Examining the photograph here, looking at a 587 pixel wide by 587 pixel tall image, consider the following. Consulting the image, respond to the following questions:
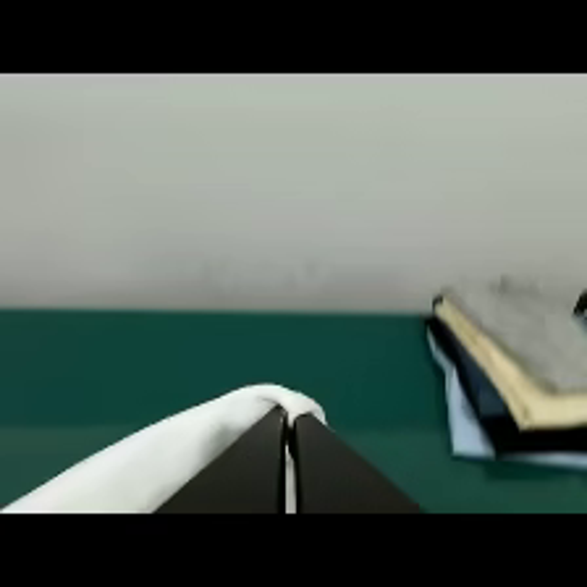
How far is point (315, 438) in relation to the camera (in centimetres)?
13.9

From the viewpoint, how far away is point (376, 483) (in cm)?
11.6

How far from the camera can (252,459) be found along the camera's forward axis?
0.411 ft

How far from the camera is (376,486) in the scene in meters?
0.114

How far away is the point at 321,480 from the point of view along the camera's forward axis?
118 millimetres

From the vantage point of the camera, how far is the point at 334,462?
125 millimetres
